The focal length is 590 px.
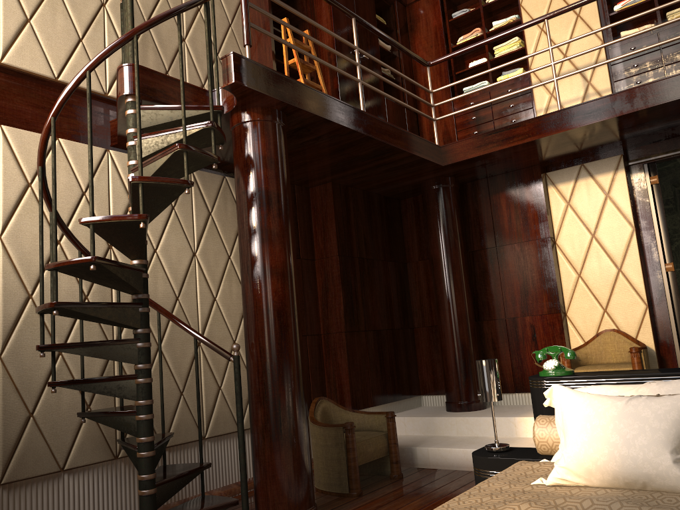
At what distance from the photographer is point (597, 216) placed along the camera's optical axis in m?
4.61

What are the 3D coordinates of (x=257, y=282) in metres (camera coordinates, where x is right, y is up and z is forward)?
(-0.43, -0.14, 3.09)

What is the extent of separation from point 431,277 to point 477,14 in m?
2.56

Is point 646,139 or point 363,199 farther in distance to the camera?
point 363,199

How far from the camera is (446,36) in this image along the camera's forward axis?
5970 mm

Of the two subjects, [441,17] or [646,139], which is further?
[441,17]

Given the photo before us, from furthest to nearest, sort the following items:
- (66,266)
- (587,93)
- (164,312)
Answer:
(587,93) → (164,312) → (66,266)

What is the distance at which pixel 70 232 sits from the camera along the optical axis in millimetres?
3037

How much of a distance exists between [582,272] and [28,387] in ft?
12.8

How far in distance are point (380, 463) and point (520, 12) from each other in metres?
4.01

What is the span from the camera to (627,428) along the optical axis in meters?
1.72

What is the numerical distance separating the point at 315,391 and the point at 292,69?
2540 millimetres

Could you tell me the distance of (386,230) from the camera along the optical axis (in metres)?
5.33

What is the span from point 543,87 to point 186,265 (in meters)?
3.28

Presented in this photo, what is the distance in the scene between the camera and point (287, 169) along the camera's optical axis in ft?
10.8

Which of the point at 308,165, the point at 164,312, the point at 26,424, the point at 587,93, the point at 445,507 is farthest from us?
the point at 587,93

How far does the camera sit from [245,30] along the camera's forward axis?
10.2ft

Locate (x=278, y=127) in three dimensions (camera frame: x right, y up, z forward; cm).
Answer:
(-34, 71, 327)

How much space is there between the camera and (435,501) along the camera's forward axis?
3.21 m

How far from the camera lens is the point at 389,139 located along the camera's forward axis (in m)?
4.03

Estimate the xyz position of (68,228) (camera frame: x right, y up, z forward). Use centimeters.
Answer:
(-140, 13, 303)

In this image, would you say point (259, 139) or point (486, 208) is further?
point (486, 208)

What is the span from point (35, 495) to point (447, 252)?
10.9ft
